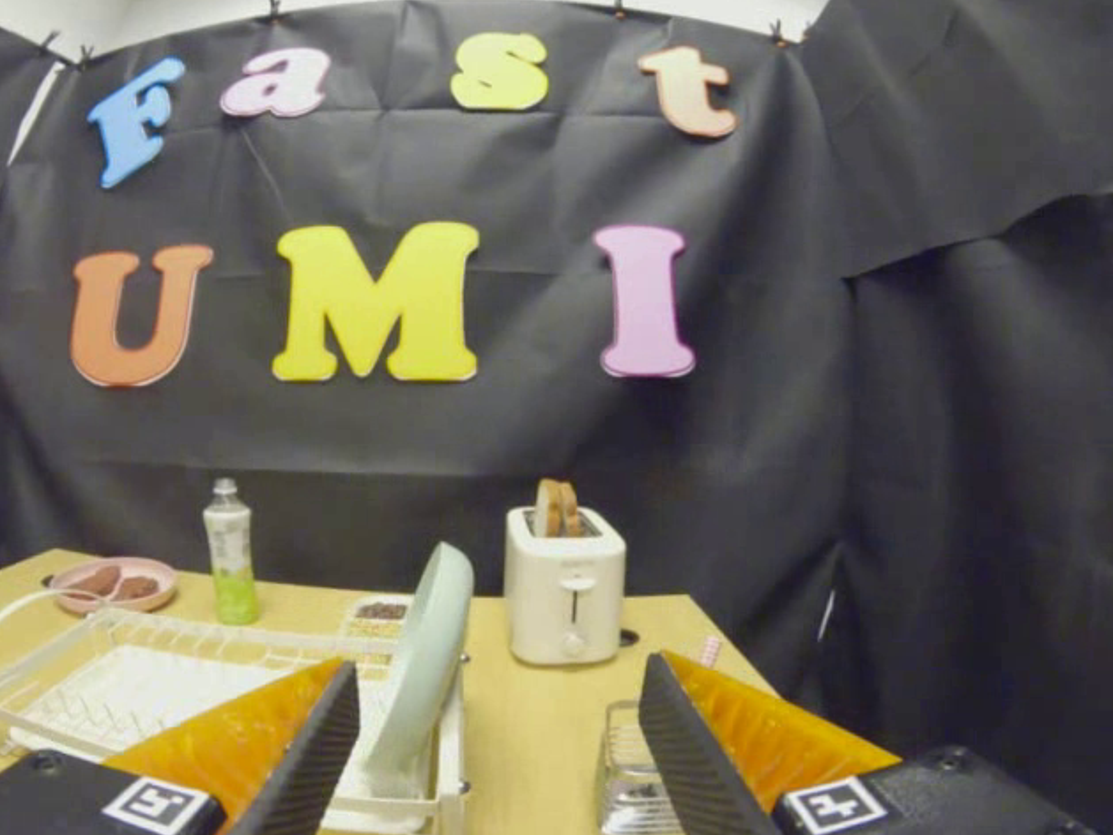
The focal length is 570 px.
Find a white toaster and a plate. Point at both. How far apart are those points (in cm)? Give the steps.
White toaster: pixel (567, 568), depth ≈ 58.5 cm
Plate: pixel (94, 574), depth ≈ 68.4 cm
Difference in the image plane ≈ 70.3 cm
Depth difference = 68.4 - 58.5 = 9.9 cm
Total distance = sqrt(difference in the image plane^2 + depth difference^2) = sqrt(70.3^2 + 9.9^2) = 71.0 cm
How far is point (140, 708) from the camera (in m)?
0.374
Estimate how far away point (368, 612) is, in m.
0.706
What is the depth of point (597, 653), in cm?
58.7
